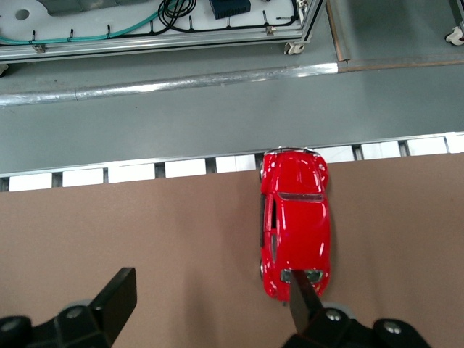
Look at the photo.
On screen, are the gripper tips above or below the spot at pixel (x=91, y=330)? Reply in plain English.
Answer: The gripper tips appear above the spot at pixel (x=91, y=330) in the frame.
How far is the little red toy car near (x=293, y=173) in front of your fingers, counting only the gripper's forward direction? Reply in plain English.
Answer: Projected onto the approach axis, the distance from the fingertips to the little red toy car near (x=293, y=173) comes to 35 mm.
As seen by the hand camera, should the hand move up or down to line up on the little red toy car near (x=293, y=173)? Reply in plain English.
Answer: In the wrist camera image, pointing straight at the little red toy car near (x=293, y=173) requires the gripper to move up.
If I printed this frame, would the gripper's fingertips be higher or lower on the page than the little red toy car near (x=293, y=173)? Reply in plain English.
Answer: In the frame, the gripper's fingertips appear lower than the little red toy car near (x=293, y=173).
